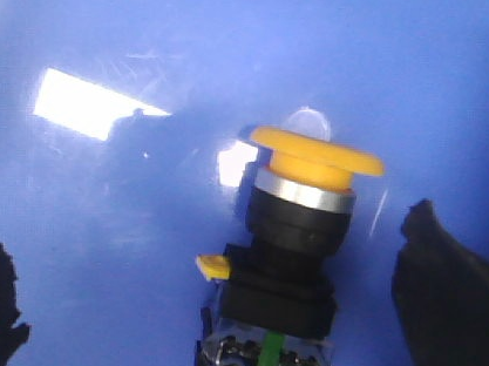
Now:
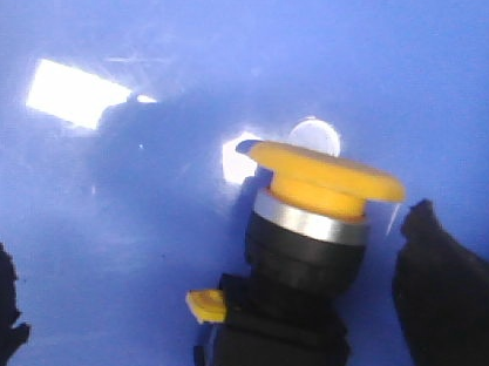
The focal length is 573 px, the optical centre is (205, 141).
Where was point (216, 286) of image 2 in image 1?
[221, 253]
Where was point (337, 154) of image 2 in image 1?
[327, 139]
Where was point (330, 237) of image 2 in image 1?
[319, 205]
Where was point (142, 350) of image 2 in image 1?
[157, 310]
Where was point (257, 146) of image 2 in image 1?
[257, 129]
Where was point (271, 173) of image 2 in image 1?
[270, 151]
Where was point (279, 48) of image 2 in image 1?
[277, 46]
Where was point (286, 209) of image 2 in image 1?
[282, 182]
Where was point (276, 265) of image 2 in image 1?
[274, 230]
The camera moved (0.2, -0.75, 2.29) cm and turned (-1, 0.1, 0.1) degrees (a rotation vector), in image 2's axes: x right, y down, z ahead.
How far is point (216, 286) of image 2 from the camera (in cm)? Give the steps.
Same point in image 1: (221, 253)
Lens distortion: small
With the camera's turn undone = (221, 253) rotated by (1, -0.1, -0.1) degrees = (220, 243)
Parallax in y = 243 - 286 = -43 px
Pixels from centre = 243 - 141 = 102 px
Depth = (focal length · move down - pixels from centre · move ahead) / parallax = (573 · (-0.75) - 102 · 2.29) / (-43) = (-429.75 - 233.58) / (-43) = -663.33 / (-43) = 15.4 cm
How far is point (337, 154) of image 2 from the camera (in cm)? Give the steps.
Same point in image 1: (327, 139)
Lens distortion: small
With the camera's turn undone = (327, 139) rotated by (1, -0.1, -0.1) degrees = (326, 129)
Parallax in y = 129 - 154 = -25 px
Pixels from centre = 129 - 141 = -12 px
Depth = (focal length · move down - pixels from centre · move ahead) / parallax = (573 · (-0.75) - (-12) · 2.29) / (-25) = (-429.75 - (-27.48)) / (-25) = -402.27 / (-25) = 16.1 cm
